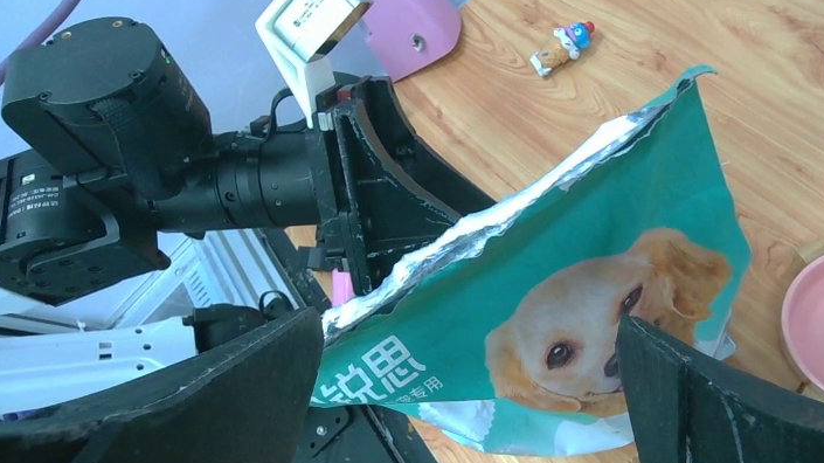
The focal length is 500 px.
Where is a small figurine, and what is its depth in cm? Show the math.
Position in the image: (573, 37)
Edges: (539, 73), (584, 22)
Apparent size = sqrt((584 - 539)**2 + (73 - 22)**2) = 68 px
True size ~ 7.4 cm
Distance from the camera = focal length * true size / apparent size = 500 * 7.4 / 68 = 54.4 cm
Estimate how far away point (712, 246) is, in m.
0.199
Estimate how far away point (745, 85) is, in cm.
50.5
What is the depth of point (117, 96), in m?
0.214
